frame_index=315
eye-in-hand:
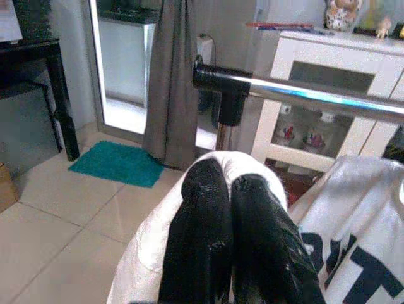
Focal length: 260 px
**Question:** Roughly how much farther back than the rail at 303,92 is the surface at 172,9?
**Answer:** 88.6cm

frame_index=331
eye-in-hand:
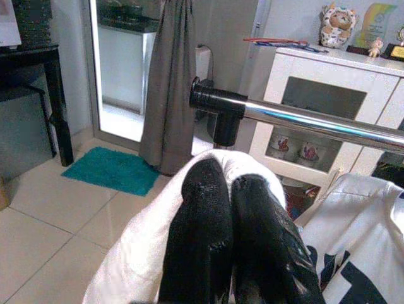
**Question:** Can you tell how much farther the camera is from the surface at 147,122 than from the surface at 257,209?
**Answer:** 132.6cm

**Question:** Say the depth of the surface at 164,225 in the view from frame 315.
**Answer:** 9.8cm

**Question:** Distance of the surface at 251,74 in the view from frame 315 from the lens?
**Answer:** 24.4cm

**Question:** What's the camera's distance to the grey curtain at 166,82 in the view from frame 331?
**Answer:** 126.0cm

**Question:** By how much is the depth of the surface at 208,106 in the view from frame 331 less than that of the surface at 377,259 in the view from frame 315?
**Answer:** 9.4cm

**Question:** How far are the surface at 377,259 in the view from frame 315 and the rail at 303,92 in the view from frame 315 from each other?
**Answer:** 28.3cm

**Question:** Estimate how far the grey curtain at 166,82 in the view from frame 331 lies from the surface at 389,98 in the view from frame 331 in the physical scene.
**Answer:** 91.4cm

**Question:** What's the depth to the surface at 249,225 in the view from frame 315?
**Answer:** 6.5cm

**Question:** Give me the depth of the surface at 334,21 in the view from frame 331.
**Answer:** 102.8cm

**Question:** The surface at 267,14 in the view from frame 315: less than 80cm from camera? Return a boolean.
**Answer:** False

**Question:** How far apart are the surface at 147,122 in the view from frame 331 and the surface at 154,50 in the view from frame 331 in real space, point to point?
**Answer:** 37.5cm

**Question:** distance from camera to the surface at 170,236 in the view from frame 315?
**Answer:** 6.9cm

